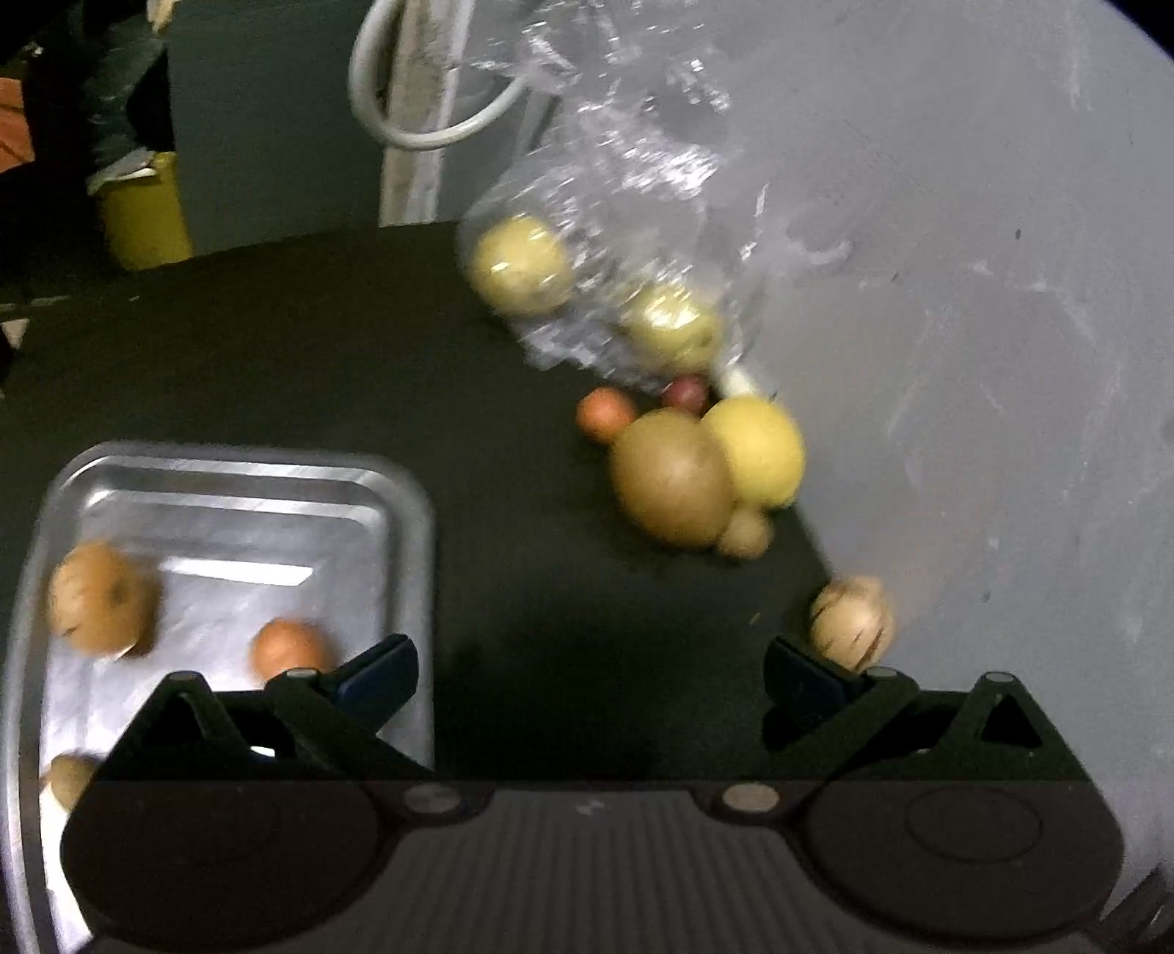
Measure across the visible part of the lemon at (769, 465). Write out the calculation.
Real span ≈ 6.2 cm
Endpoints: (735, 395), (789, 504)
Span in the image = √((789 − 735)² + (504 − 395)²) = 122 px
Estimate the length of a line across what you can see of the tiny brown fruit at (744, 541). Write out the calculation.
Real span ≈ 2.7 cm
Endpoints: (736, 558), (760, 511)
Span in the image = √((760 − 736)² + (558 − 511)²) = 53 px
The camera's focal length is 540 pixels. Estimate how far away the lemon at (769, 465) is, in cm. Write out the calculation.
Depth = focal length × real span ÷ span in the image = 540 × 6.2 ÷ 122 = 27.4 cm
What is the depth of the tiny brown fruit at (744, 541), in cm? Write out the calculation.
Depth = focal length × real span ÷ span in the image = 540 × 2.7 ÷ 53 = 27.5 cm
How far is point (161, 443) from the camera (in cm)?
19.7
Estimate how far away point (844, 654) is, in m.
0.243
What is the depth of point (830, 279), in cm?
25.0
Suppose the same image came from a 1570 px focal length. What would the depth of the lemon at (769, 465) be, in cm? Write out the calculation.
Depth = focal length × real span ÷ span in the image = 1570 × 6.2 ÷ 122 = 79.8 cm
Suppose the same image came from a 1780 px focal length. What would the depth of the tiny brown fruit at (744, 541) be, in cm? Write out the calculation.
Depth = focal length × real span ÷ span in the image = 1780 × 2.7 ÷ 53 = 90.7 cm
